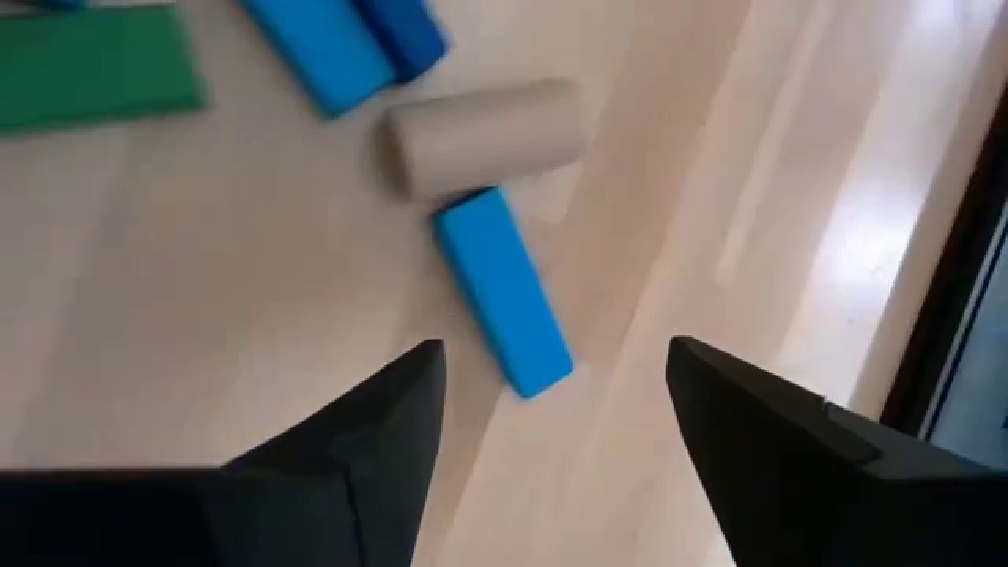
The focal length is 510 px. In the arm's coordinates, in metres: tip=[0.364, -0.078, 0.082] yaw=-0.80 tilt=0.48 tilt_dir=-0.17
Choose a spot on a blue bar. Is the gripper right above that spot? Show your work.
Blue bar: at (503, 292)
Going straight down, the gripper lands at: (441, 317)
Error right in the picture: about 0.018 m
Error up in the picture: about 0.009 m
Picture right, in the arm's axes = (cos(yaw), sin(yaw)) = (cos(-0.80), sin(-0.80)) = (0.697, -0.717)
Picture up, in the arm's axes = (-sin(yaw), cos(yaw)) = (0.717, 0.697)
Move = error right * picture right + error up * picture up = 0.018 * (0.697, -0.717) + 0.009 * (0.717, 0.697) = (0.019, -0.007) m
Goal = tip + move = (0.364, -0.078) + (0.019, -0.007) = (0.383, -0.085) m
Distance to move = sqrt(0.019^2 + (-0.007)^2) = 0.02025 m
Lined up (within 0.02 m)? 0.02025 >= 0.02, so no
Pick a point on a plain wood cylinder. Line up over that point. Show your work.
Plain wood cylinder: at (484, 133)
Going straight down, the gripper lands at: (441, 317)
Error right in the picture: about 0.005 m
Error up in the picture: about 0.061 m
Picture right, in the arm's axes = (cos(yaw), sin(yaw)) = (cos(-0.80), sin(-0.80)) = (0.697, -0.717)
Picture up, in the arm's axes = (-sin(yaw), cos(yaw)) = (0.717, 0.697)
Move = error right * picture right + error up * picture up = 0.005 * (0.697, -0.717) + 0.061 * (0.717, 0.697) = (0.047, 0.039) m
Goal = tip + move = (0.364, -0.078) + (0.047, 0.039) = (0.411, -0.039) m
Distance to move = sqrt(0.047^2 + 0.039^2) = 0.061 m
Already lined up (within 0.02 m)? 0.061 >= 0.02, so no
